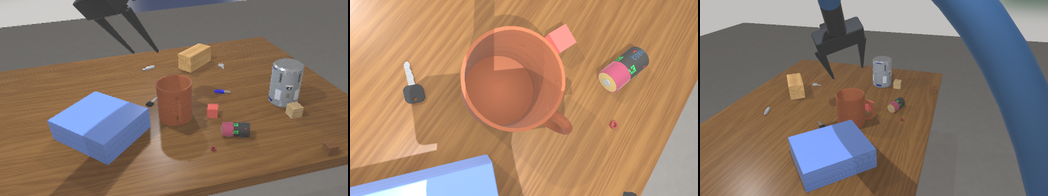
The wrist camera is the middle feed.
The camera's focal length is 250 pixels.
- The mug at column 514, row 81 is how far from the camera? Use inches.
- Somewhere near 11.7 in.
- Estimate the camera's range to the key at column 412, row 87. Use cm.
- Around 27.2 cm.
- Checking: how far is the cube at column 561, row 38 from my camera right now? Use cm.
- Roughly 29.3 cm.
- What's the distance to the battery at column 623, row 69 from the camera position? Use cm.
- That's 30.3 cm.
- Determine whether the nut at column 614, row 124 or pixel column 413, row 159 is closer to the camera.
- Pixel column 413, row 159 is closer to the camera.
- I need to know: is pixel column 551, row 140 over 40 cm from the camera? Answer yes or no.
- no
